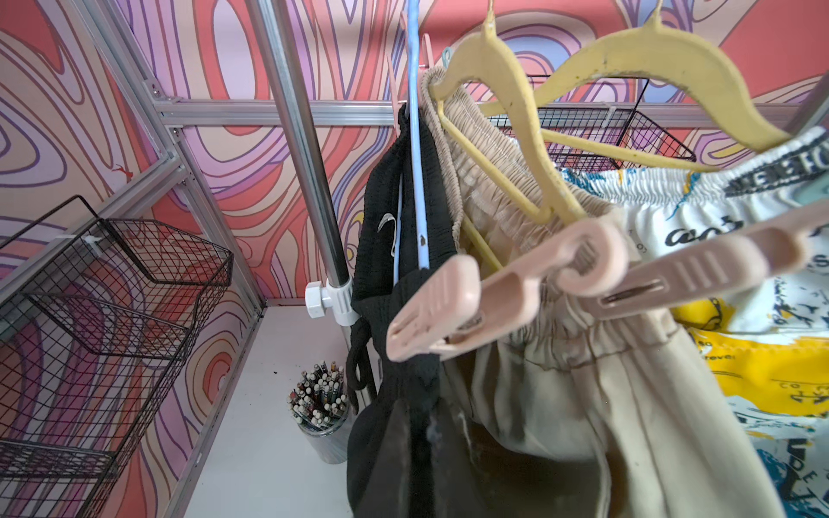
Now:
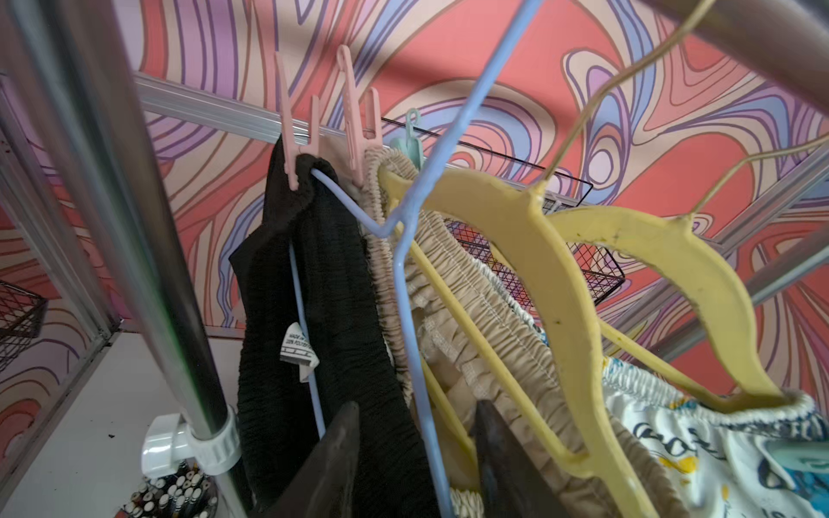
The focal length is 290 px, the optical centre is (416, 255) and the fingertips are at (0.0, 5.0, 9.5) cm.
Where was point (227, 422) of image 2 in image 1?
[349, 280]
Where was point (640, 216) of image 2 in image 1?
[618, 35]
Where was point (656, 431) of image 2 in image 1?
[689, 228]
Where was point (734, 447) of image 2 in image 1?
[763, 212]
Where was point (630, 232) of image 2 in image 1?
[614, 52]
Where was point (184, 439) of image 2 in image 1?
[326, 292]
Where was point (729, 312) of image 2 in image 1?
[714, 79]
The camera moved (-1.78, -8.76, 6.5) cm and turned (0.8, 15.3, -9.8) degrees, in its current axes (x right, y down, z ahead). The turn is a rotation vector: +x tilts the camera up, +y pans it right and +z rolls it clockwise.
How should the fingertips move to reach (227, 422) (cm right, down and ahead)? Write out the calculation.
In image 1: (349, 280)
Lens distortion: small
Corrected for the turn = (349, 280) rotated by (-0.8, -15.3, 9.8) degrees = (256, 267)
Disparity in y = 267 - 422 = -155 px
Pixels from centre = 267 - 255 = 12 px
Depth = (focal length * move down - pixels from centre * move ahead) / disparity = (290 * (-8.76) - 12 * 6.5) / (-155) = (-2540.4 - 78) / (-155) = -2618.4 / (-155) = 16.9 cm
Right of the camera ≈ -11.1 cm
Down from the camera ≈ 9.2 cm
From the fingertips = (right, down, depth) - fingertips = (-11.1, 9.2, 16.9) - (0.0, 5.0, 9.5) = (-11.1, 4.2, 7.4) cm
Between the fingers? no
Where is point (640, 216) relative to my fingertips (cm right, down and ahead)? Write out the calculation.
In image 1: (618, 35)
Lens distortion: small, but non-square pixels can throw off triangulation
Estimated depth ≈ 14.5 cm
Right of the camera = (x - centre x) * depth / focal length = (640 - 416) * 14.5 / 290 = 11.2 cm
Down from the camera = (y - centre y) * depth / focal length = (216 - 255) * 14.5 / 290 = -1.9 cm
From the fingertips = (right, down, depth) - fingertips = (11.2, -1.9, 14.5) - (0.0, 5.0, 9.5) = (11.2, -6.9, 5.0) cm
Between the fingers? no
